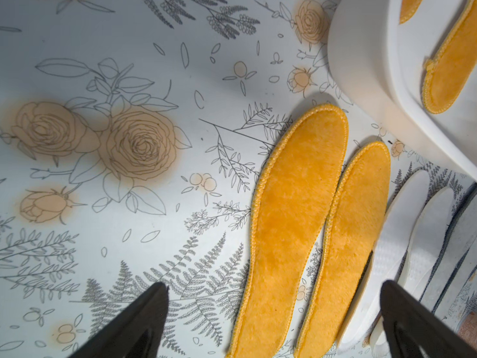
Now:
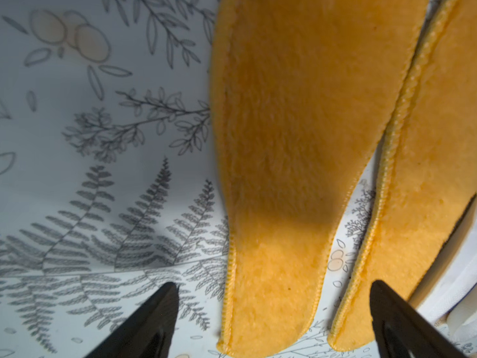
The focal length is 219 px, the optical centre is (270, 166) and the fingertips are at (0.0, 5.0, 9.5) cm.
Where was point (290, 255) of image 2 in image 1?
[278, 286]
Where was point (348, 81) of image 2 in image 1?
[310, 199]
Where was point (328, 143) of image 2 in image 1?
[301, 226]
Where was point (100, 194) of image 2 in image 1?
[189, 251]
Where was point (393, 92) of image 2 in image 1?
[329, 202]
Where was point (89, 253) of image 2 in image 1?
[171, 286]
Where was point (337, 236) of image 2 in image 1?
[302, 276]
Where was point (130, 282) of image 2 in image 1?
[186, 306]
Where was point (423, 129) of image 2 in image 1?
[342, 218]
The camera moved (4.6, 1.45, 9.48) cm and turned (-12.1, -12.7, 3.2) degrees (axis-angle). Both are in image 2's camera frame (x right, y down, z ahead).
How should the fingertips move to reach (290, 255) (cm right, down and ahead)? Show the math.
In image 1: (278, 286)
Lens distortion: small
Without the rotation = (278, 286) rotated by (12.1, 12.7, -3.2) degrees = (330, 232)
Shift in x = 330 - 290 = 40 px
Pixels from centre = 330 - 270 = 60 px
Depth = (focal length * move right - pixels from centre * move ahead) / shift = (219 * 4.6 - 60 * 9.48) / 40 = (1007.4 - 568.8) / 40 = 438.6 / 40 = 11.0 cm
Right of the camera ≈ 1.0 cm
Down from the camera ≈ 4.2 cm
From the fingertips = (right, down, depth) - fingertips = (1.0, 4.2, 11.0) - (0.0, 5.0, 9.5) = (1.0, -0.8, 1.5) cm
Between the fingers? no
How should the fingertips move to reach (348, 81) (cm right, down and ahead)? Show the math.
In image 1: (310, 199)
Lens distortion: small, but non-square pixels can throw off triangulation
Depth by eye ≈ 8.4 cm
Right of the camera ≈ 3.0 cm
Down from the camera ≈ -3.1 cm
From the fingertips = (right, down, depth) - fingertips = (3.0, -3.1, 8.4) - (0.0, 5.0, 9.5) = (3.0, -8.1, -1.1) cm
Between the fingers? no
